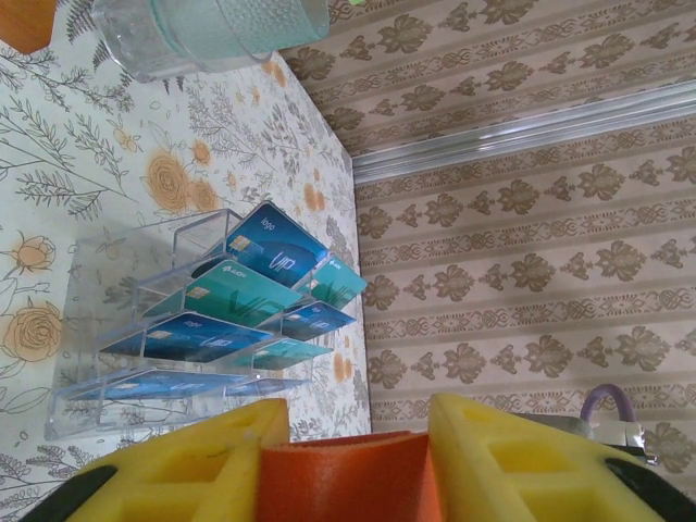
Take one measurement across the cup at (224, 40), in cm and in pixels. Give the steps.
Actual size ≈ 13.6 cm
Endpoints: (104, 40), (315, 40)
Apparent size = 315 − 104 = 211 px
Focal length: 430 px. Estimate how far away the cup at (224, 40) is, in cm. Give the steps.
Depth = focal length × actual size ÷ apparent size = 430 × 13.6 ÷ 211 = 27.7 cm
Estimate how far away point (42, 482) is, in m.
0.197
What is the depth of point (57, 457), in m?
0.205
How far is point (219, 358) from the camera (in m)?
0.280
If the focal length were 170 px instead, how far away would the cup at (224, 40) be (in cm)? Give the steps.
Depth = focal length × actual size ÷ apparent size = 170 × 13.6 ÷ 211 = 11.0 cm
